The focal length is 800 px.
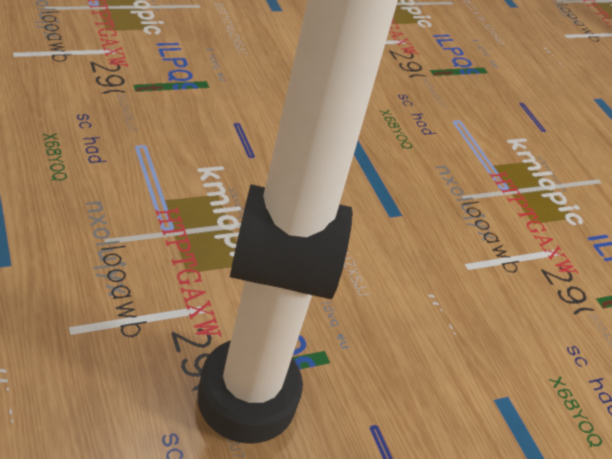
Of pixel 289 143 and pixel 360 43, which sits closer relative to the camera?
pixel 360 43

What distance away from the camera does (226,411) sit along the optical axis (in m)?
0.589

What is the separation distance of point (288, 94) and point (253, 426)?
26.5 centimetres

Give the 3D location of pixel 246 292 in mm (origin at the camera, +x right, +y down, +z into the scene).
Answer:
(-40, 41, 528)

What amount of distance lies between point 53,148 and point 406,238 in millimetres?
365

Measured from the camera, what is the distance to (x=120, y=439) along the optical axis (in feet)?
1.945

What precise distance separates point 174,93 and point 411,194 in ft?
0.943

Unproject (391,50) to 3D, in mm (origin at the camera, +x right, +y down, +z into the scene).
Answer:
(113, -236, 1047)

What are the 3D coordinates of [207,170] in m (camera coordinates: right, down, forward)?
(-0.101, -0.060, 0.815)

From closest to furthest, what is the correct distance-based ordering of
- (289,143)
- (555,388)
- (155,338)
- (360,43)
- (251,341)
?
(360,43), (289,143), (251,341), (155,338), (555,388)

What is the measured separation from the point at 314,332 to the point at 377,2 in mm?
361

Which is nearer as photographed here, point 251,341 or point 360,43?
point 360,43

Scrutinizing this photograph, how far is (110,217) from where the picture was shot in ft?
2.439

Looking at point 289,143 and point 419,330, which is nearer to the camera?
point 289,143

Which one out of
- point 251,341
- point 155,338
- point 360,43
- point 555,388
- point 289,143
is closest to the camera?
point 360,43

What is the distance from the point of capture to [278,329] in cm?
53.3

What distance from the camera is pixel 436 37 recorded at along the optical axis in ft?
3.585

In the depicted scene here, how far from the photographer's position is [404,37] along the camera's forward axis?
107.6 cm

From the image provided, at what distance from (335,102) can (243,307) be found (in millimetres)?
172

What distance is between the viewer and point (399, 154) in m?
0.897

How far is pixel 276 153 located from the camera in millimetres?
463

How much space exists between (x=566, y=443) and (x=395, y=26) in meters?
0.630

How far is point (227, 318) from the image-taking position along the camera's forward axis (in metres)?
0.690
